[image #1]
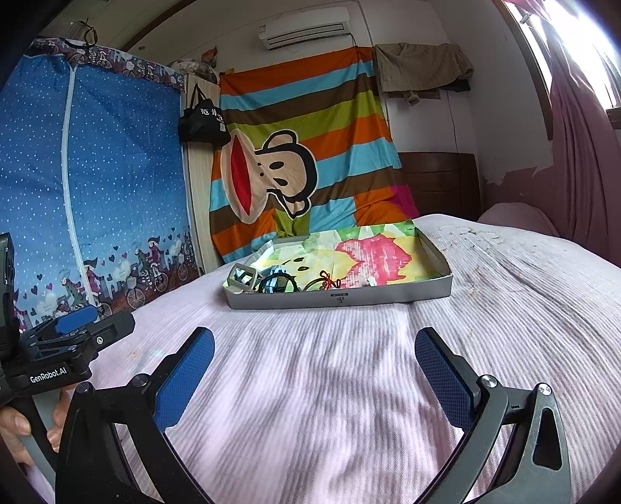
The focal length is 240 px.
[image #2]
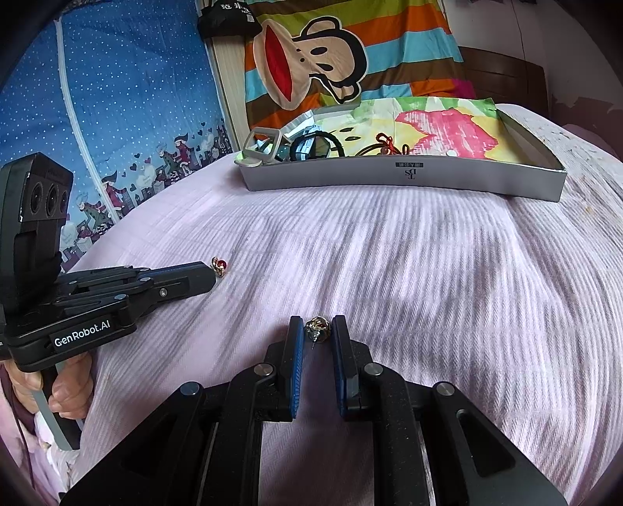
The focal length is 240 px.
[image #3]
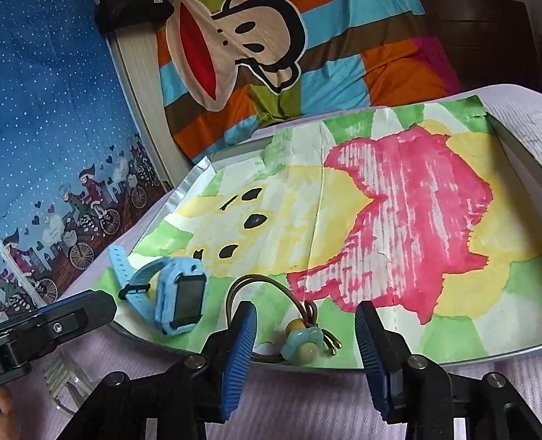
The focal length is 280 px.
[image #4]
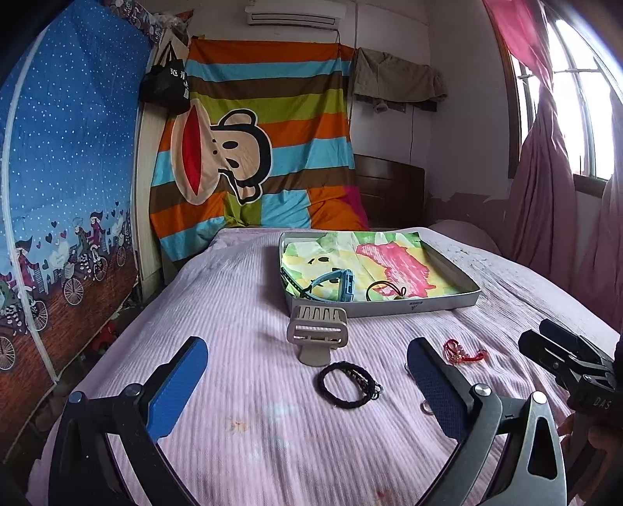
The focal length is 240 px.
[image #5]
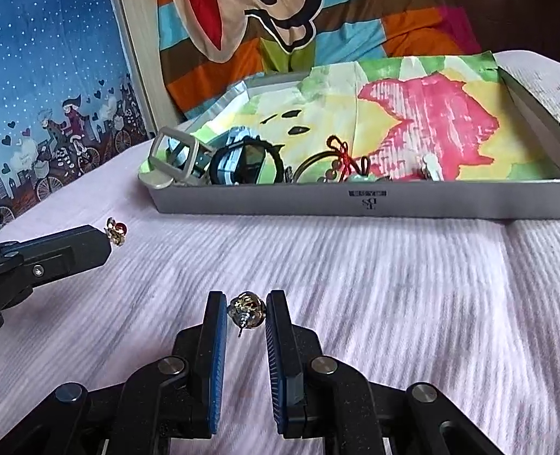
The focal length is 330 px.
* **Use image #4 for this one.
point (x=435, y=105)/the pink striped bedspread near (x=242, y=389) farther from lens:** Point (x=435, y=105)
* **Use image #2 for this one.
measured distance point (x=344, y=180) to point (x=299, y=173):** 4.4 cm
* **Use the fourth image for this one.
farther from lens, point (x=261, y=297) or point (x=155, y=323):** Point (x=261, y=297)
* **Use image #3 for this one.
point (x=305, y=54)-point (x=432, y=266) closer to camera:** Point (x=432, y=266)
